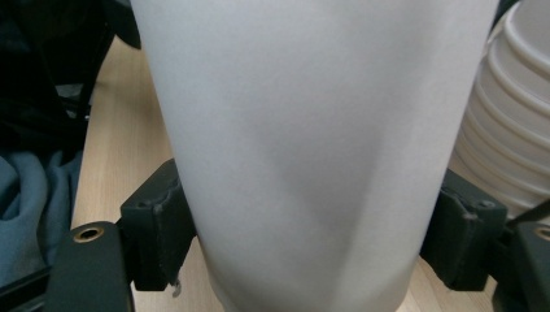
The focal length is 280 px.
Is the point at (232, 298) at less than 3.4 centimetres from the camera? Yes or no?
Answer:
no
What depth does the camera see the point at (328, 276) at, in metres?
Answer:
Approximately 0.06 metres.
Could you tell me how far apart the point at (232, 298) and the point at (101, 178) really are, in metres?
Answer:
0.23 metres
